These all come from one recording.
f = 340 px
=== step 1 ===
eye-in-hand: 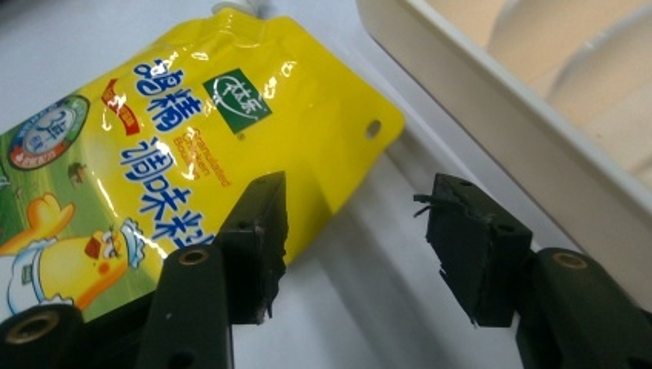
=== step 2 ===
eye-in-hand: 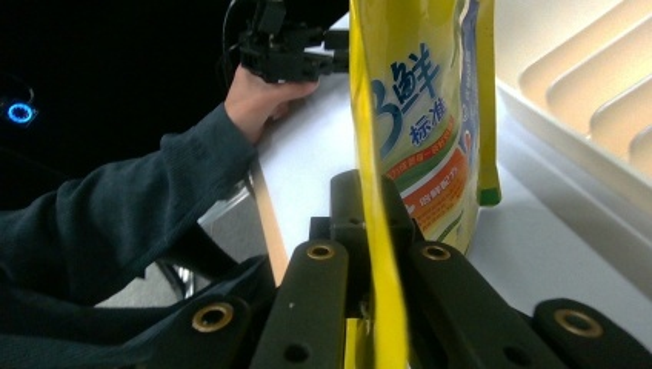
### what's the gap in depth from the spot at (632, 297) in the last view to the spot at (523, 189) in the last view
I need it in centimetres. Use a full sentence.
Relative to the spot at (632, 297) in the last view, the spot at (523, 189) in the last view is further back by 5.6 centimeters.

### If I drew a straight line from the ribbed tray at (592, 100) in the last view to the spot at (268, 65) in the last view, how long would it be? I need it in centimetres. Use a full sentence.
Going straight from the ribbed tray at (592, 100) in the last view to the spot at (268, 65) in the last view covers 27.5 centimeters.

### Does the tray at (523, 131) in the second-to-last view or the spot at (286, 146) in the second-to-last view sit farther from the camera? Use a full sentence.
Ranking the tray at (523, 131) in the second-to-last view and the spot at (286, 146) in the second-to-last view by depth, the farther comes out as the spot at (286, 146) in the second-to-last view.

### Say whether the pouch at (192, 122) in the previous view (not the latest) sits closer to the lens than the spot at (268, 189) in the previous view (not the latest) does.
no

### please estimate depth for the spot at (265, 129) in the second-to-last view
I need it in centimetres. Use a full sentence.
The distance from the camera to the spot at (265, 129) in the second-to-last view is 14.5 centimeters.

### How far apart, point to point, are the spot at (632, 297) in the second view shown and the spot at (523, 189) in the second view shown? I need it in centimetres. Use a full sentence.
In the real scene, the spot at (632, 297) in the second view shown and the spot at (523, 189) in the second view shown are separated by 8.1 centimeters, point to point.

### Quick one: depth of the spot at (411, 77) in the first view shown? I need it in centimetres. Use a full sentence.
The z-distance from the camera to the spot at (411, 77) in the first view shown is 15.5 centimeters.

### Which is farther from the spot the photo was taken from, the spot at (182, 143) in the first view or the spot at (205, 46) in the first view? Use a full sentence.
Given the spot at (182, 143) in the first view and the spot at (205, 46) in the first view, the farther one from the lens is the spot at (205, 46) in the first view.

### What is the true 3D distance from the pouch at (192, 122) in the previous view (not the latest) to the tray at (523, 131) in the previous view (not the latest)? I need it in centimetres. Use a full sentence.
distance from the pouch at (192, 122) in the previous view (not the latest) to the tray at (523, 131) in the previous view (not the latest) is roughly 12.7 centimeters

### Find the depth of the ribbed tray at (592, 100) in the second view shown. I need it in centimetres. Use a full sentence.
The z-distance from the camera to the ribbed tray at (592, 100) in the second view shown is 20.5 centimeters.

